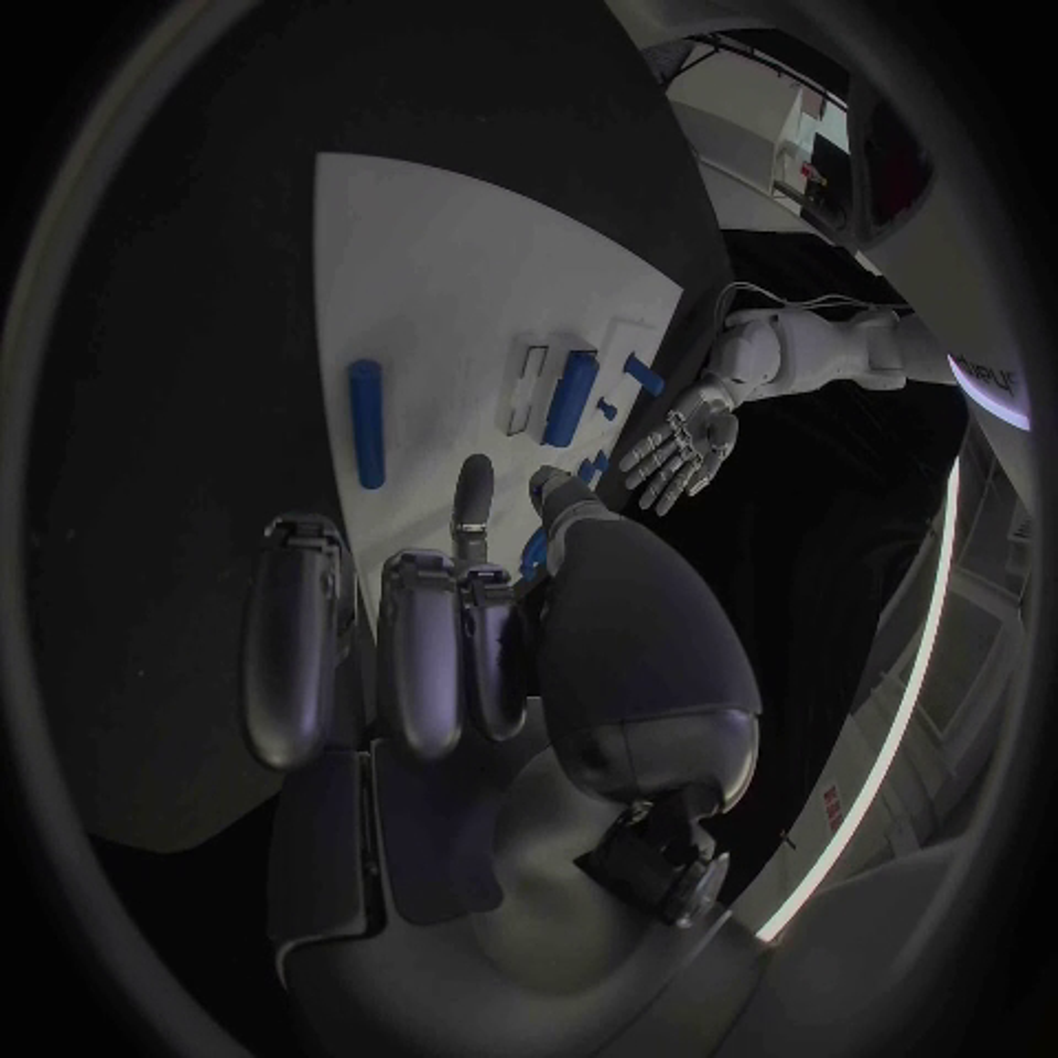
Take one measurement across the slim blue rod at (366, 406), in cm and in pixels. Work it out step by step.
Real size ~ 4.6 cm
Edge pixels: (365, 360), (368, 488)
Apparent size = sqrt((368 - 365)**2 + (488 - 360)**2) = 128 px
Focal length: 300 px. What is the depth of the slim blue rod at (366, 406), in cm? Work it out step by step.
Distance from the camera = focal length * real size / apparent size = 300 * 4.6 / 128 = 10.8 cm
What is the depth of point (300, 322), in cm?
8.0
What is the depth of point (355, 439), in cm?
11.2
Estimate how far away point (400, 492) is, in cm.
16.8
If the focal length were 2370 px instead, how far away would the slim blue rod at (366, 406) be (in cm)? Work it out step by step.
Distance from the camera = focal length * real size / apparent size = 2370 * 4.6 / 128 = 85.2 cm
